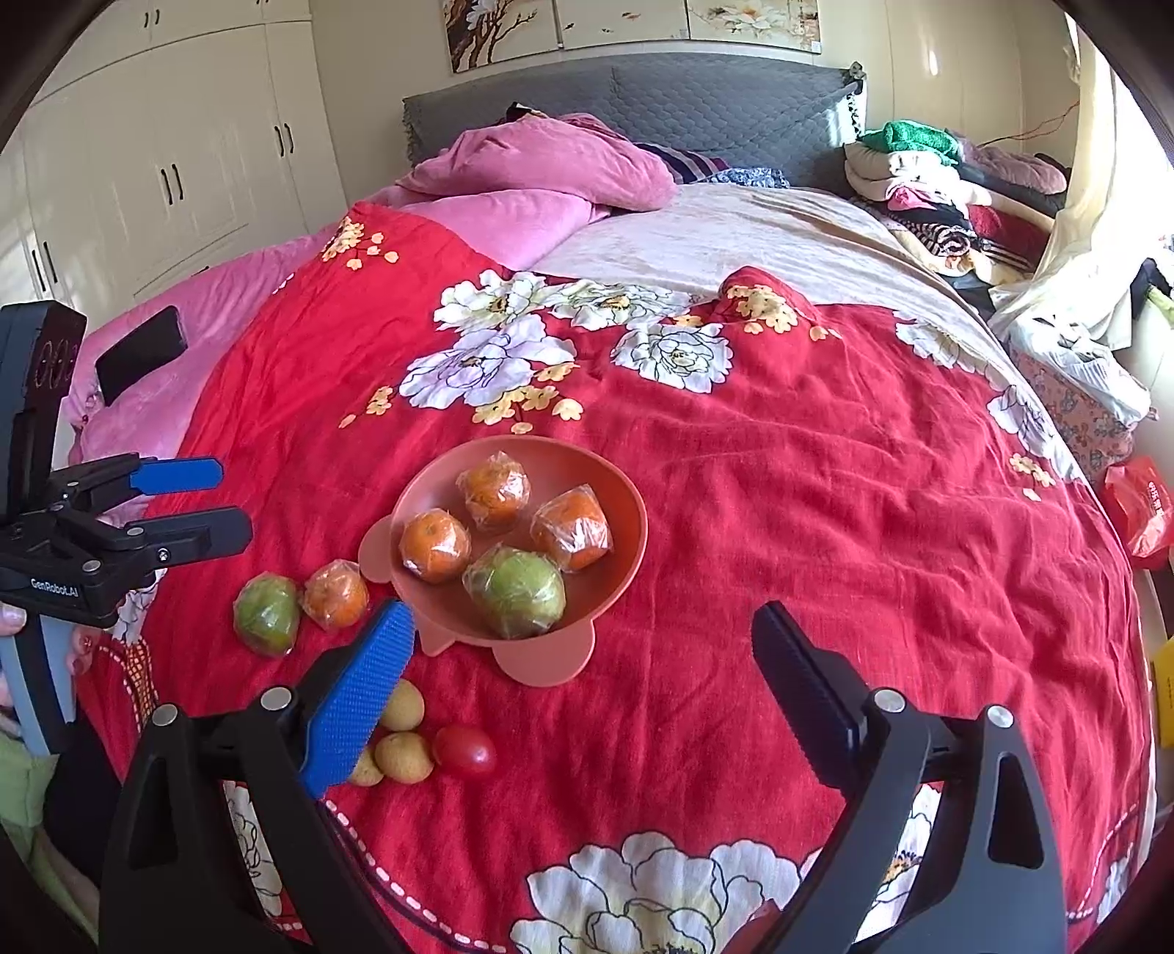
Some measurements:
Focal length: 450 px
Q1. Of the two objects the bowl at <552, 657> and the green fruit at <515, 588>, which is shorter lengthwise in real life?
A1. The green fruit

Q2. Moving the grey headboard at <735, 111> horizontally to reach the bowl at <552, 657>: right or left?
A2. Left

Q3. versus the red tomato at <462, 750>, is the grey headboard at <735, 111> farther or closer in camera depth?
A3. Farther

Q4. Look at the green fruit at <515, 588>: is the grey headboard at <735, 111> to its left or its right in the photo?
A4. Right

